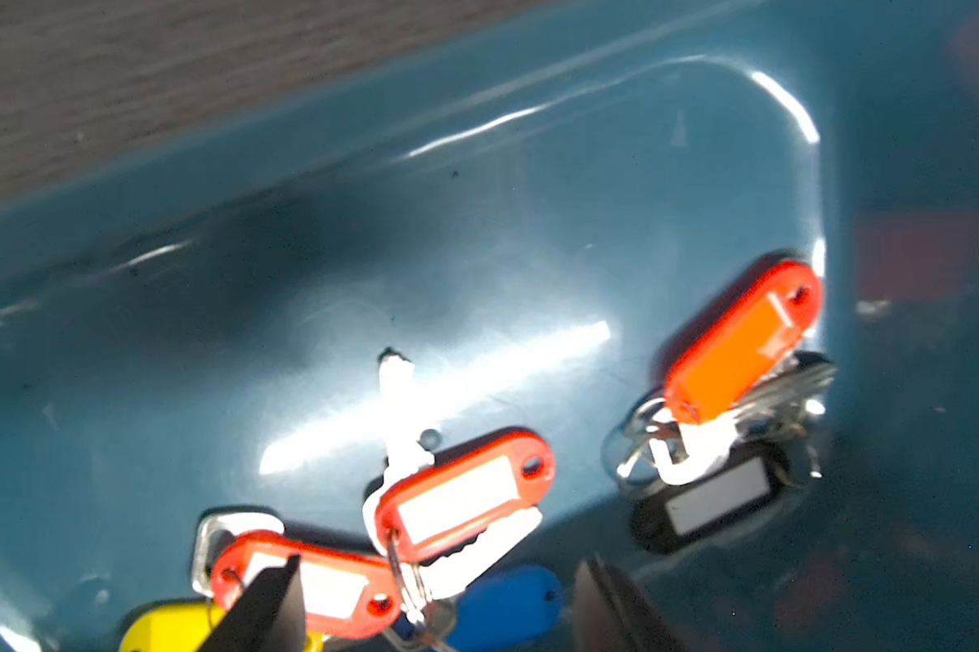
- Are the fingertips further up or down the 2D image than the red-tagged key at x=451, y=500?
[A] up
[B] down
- [B] down
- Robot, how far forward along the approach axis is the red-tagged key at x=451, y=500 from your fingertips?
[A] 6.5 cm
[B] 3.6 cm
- [B] 3.6 cm
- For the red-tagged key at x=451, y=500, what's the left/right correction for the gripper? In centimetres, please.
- Right by 0.7 cm.
